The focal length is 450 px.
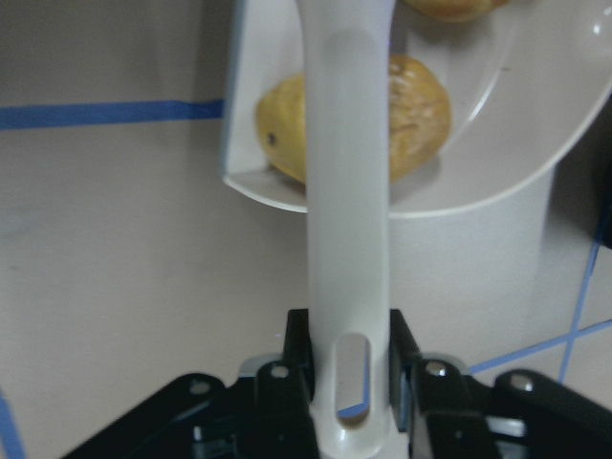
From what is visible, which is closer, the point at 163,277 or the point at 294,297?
the point at 163,277

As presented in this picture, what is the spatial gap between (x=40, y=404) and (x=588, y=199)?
1.395 ft

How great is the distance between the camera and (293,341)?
13.2cm

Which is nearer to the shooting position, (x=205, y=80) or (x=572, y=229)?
(x=205, y=80)

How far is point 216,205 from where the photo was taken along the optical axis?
248 millimetres

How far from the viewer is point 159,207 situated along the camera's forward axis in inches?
9.27

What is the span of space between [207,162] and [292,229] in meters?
0.066

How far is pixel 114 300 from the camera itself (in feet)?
0.795

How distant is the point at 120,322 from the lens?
0.248 m

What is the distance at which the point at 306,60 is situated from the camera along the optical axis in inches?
5.00

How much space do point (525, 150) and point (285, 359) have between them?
0.625ft

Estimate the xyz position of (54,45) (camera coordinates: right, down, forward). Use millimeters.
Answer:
(-112, -79, 193)

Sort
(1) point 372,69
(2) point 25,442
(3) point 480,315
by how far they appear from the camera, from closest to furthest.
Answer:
(1) point 372,69, (2) point 25,442, (3) point 480,315

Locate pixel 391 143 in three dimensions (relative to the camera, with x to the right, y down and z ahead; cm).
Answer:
(3.8, -4.1, 22.0)

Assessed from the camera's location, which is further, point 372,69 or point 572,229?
point 572,229

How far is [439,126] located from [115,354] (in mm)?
217

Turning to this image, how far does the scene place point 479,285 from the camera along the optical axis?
1.183 ft

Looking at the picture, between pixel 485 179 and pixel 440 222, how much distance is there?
0.083 metres

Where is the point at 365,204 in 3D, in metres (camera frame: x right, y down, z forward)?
(0.015, -0.007, 0.128)

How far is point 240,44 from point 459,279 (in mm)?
236

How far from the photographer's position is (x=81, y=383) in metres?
0.251

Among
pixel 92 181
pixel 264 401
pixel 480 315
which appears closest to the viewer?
pixel 264 401

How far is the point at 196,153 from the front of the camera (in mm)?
234
